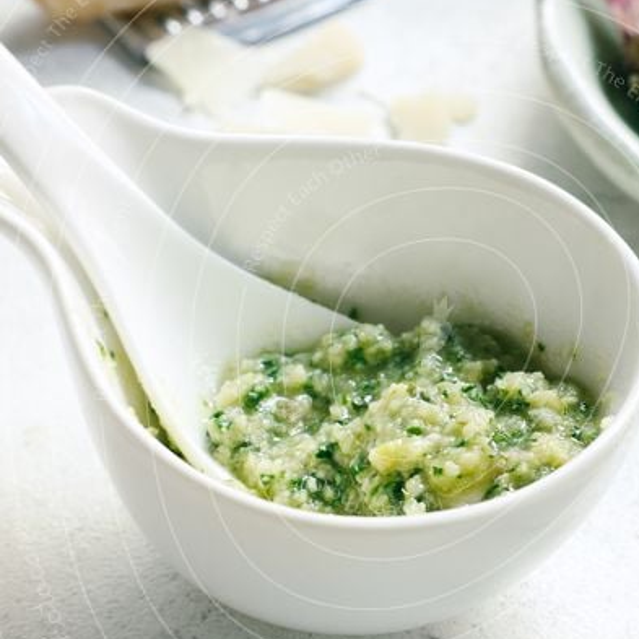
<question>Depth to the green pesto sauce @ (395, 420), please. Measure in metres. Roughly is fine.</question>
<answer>The depth is 0.34 metres.</answer>
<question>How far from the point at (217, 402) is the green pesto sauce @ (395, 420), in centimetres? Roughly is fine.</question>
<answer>I'd say 3 centimetres.</answer>
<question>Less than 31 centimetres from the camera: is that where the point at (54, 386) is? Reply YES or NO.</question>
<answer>NO.</answer>
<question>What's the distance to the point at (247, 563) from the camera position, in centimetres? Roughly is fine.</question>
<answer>Roughly 32 centimetres from the viewpoint.</answer>
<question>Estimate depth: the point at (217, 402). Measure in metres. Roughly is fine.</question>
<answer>0.35 metres or so.</answer>
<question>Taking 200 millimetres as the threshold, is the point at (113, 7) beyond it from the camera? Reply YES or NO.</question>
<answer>YES.</answer>
